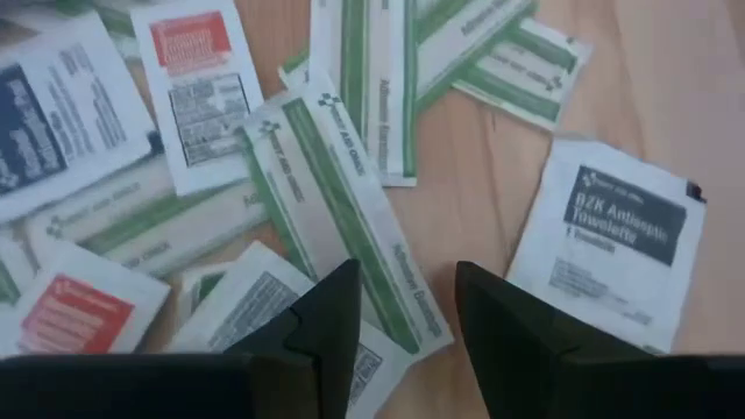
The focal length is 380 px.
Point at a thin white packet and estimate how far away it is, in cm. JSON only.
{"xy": [603, 260], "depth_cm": 11.6}
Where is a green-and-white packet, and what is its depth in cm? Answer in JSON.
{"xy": [324, 198], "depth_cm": 11.3}
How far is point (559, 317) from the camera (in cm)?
7.1
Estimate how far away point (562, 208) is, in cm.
11.8
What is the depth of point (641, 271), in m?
0.12
